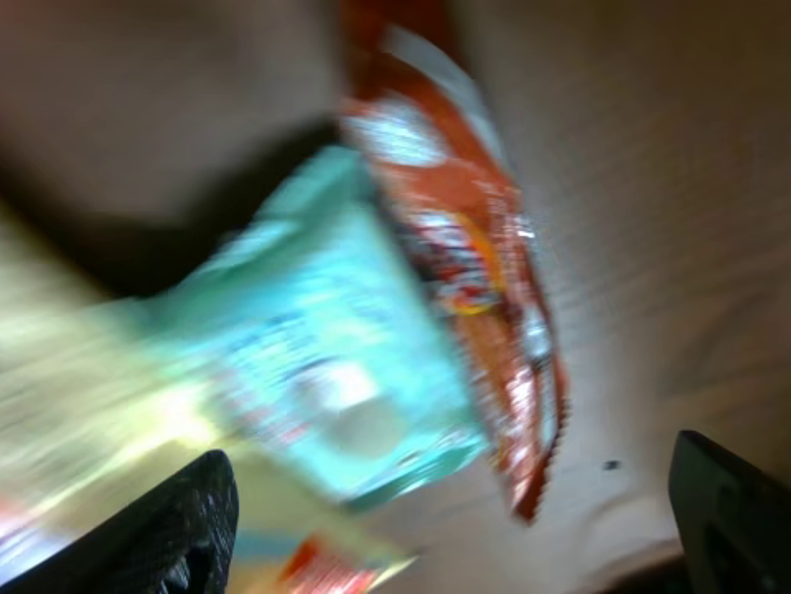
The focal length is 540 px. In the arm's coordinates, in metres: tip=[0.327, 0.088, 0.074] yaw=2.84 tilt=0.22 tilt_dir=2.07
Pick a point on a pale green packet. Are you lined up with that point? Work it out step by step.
Pale green packet: pixel (300, 315)
Spot straight below the gripper: (404, 292)
Gap right in the image ≈ -0.027 m
Gap up in the image ≈ 0.001 m
Image right, in the arm's axes = (cos(yaw), sin(yaw)) = (cos(2.84), sin(2.84)) = (-0.955, 0.297)
Image up, in the arm's axes = (-sin(yaw), cos(yaw)) = (-0.297, -0.955)
Move = gap right × image right + gap up × image up = -0.027 × (-0.955, 0.297) + 0.001 × (-0.297, -0.955) = (0.025, -0.009) m
Goal = tip + move = (0.327, 0.088) + (0.025, -0.009) = (0.352, 0.079) m
Distance to move = √(0.025² + (-0.009)²) = 0.027 m
Lined up (within 0.02 m)? 0.027 ≥ 0.02, so no
